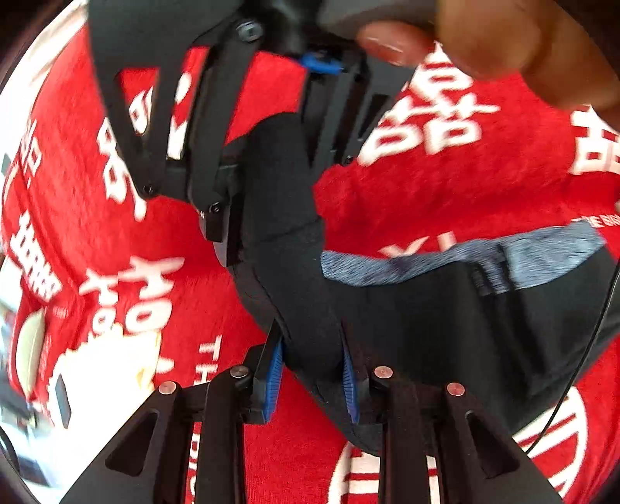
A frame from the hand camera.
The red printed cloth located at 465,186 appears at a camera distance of twenty-five centimetres.
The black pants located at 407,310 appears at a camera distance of twenty-three centimetres.
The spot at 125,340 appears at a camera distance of thirty-one centimetres.
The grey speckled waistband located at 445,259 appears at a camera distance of twenty-four centimetres.
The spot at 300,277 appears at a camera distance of nine centimetres.
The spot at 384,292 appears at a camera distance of twenty-six centimetres.
